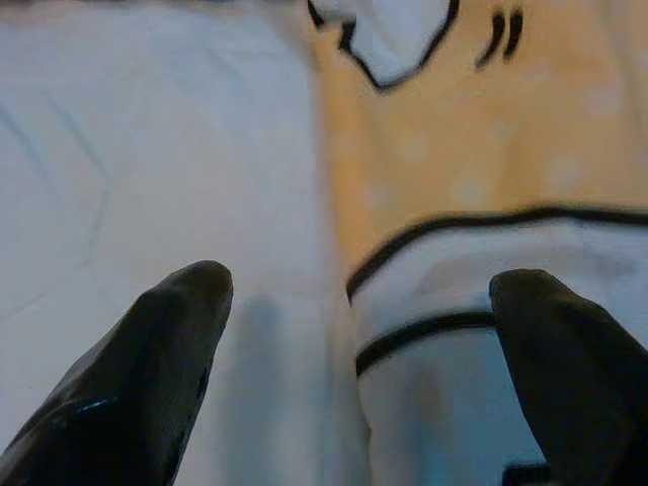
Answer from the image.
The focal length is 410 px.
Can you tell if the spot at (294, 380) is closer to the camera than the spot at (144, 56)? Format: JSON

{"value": true}

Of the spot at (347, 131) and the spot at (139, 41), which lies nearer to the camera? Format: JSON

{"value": "spot at (347, 131)"}

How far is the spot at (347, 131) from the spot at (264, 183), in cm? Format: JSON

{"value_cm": 3.8}

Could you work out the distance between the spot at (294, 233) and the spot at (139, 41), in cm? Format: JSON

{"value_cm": 13.8}

